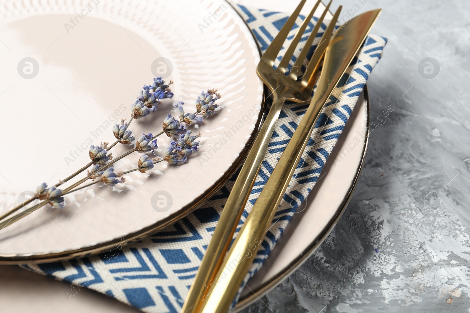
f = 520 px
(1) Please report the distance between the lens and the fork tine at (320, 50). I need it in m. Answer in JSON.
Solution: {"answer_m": 0.279}
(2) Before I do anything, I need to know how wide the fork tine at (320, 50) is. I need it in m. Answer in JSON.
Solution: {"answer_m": 0.004}
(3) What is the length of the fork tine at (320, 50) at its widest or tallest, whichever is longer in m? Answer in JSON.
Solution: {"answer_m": 0.046}
